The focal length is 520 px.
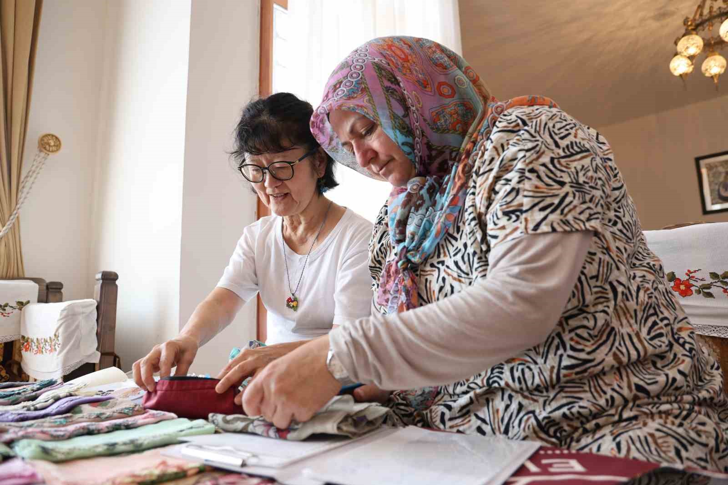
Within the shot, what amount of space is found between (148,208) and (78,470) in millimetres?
2186

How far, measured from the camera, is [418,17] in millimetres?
2863

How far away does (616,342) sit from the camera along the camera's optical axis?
0.68 m

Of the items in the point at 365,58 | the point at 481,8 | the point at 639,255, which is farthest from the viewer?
the point at 481,8

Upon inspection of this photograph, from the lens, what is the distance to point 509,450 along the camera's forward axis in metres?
0.54

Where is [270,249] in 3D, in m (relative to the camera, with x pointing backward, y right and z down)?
(-1.60, -0.29, 0.02)

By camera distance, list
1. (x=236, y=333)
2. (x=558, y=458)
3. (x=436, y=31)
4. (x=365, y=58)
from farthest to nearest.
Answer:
(x=436, y=31)
(x=236, y=333)
(x=365, y=58)
(x=558, y=458)

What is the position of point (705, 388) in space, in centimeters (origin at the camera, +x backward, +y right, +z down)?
(-73, 49, 21)

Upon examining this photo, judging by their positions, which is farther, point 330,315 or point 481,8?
point 481,8

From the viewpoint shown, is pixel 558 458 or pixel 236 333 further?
pixel 236 333

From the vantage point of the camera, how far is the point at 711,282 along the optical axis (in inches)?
57.6

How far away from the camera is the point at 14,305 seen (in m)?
2.20

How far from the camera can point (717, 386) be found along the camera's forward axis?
0.75 m

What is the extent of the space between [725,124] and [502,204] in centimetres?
639

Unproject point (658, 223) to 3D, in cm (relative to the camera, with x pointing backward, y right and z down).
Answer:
(-620, 354, -23)

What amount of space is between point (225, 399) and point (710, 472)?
0.61 metres

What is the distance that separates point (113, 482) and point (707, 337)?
1567mm

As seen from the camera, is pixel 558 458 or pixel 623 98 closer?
pixel 558 458

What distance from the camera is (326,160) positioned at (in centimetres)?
155

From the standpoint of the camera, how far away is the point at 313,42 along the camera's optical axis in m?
2.34

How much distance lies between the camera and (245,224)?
2428mm

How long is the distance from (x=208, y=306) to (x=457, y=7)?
2543 mm

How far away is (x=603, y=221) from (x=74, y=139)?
3.11m
